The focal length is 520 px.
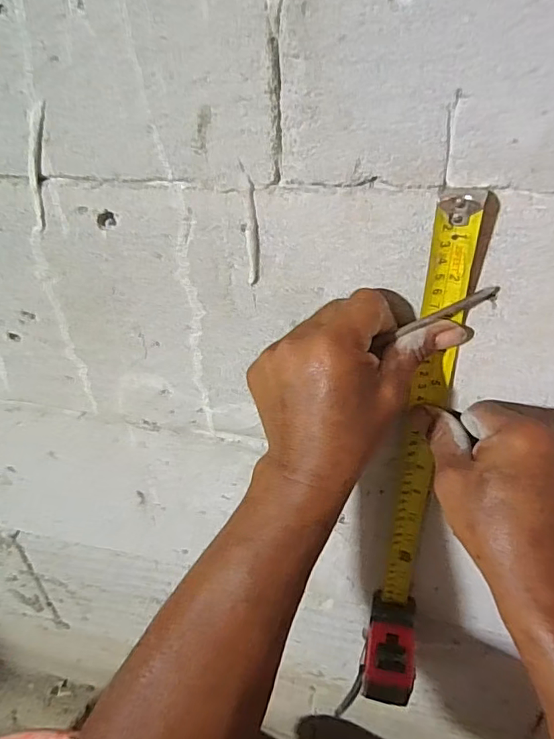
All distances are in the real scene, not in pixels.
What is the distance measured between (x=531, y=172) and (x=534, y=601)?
0.210m

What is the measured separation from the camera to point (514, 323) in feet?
0.985

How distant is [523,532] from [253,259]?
0.211 m

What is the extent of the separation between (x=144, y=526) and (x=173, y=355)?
23.0cm

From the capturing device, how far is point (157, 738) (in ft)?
0.804

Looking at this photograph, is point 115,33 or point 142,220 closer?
point 115,33

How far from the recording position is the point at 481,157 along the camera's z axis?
0.255 m

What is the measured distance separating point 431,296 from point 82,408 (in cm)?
30.7

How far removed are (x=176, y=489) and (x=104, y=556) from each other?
0.605 ft

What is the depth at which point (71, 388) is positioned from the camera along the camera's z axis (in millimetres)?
435

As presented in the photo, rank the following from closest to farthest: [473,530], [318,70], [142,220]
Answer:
1. [318,70]
2. [473,530]
3. [142,220]

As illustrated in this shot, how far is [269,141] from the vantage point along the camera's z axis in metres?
0.277

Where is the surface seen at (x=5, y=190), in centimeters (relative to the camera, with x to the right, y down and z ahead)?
(-17.6, -11.6, 33.7)

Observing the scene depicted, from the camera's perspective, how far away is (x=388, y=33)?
235 millimetres

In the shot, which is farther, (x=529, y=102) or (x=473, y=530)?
(x=473, y=530)

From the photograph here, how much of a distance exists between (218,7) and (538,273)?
0.688 feet

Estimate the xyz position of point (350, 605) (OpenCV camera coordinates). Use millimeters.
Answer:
(73, 234, 516)

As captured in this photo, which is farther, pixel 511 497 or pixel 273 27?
pixel 511 497

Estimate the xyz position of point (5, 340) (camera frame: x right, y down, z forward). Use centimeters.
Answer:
(-21.9, -2.4, 41.9)

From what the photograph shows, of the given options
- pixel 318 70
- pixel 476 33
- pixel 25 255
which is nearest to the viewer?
pixel 476 33

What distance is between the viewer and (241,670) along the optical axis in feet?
0.848

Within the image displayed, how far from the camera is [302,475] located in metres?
0.285

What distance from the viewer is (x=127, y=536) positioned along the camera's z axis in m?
0.551
